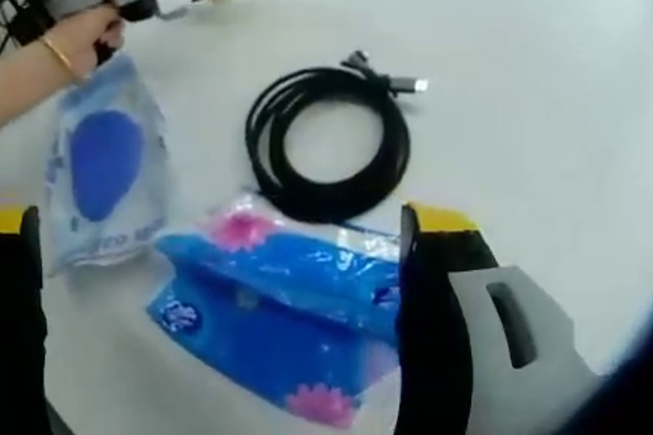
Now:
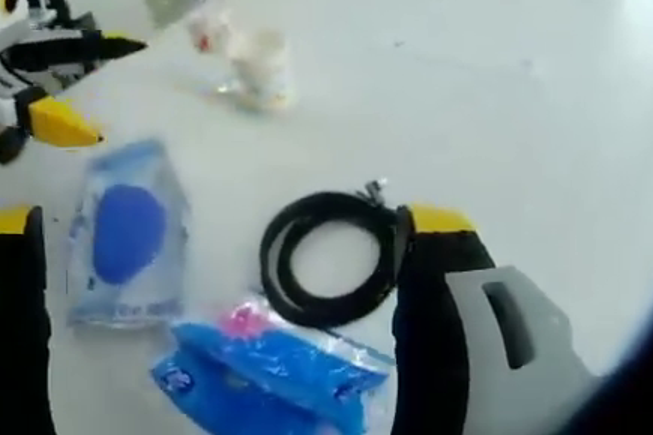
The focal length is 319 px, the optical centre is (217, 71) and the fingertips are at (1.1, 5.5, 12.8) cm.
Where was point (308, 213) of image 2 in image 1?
[292, 96]
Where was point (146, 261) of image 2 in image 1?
[127, 185]
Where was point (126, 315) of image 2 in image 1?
[113, 247]
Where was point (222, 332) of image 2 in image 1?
[220, 244]
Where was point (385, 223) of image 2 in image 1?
[381, 93]
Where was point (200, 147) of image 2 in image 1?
[168, 59]
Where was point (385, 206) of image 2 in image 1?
[375, 74]
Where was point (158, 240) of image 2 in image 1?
[136, 160]
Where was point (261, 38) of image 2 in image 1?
out of view
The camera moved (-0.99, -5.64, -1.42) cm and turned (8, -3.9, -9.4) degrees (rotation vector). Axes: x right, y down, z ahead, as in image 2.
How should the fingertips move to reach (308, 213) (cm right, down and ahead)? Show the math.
In image 1: (292, 96)
Lens distortion: too large to triangulate
Depth ≈ 22.5 cm
Right of the camera ≈ 7.2 cm
Down from the camera ≈ 11.1 cm
From the fingertips = (right, down, depth) - fingertips = (7.2, 11.1, 22.5) - (1.1, 5.5, 12.8) = (6.1, 5.6, 9.7) cm
If I closed now, would that point be between the fingertips? no
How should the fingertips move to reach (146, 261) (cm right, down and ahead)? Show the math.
In image 1: (127, 185)
Lens distortion: too large to triangulate
Depth ≈ 22.8 cm
Right of the camera ≈ -5.9 cm
Down from the camera ≈ 15.9 cm
From the fingertips = (right, down, depth) - fingertips = (-5.9, 15.9, 22.8) - (1.1, 5.5, 12.8) = (-7.0, 10.4, 10.0) cm
If I closed now, would that point be between the fingertips? no
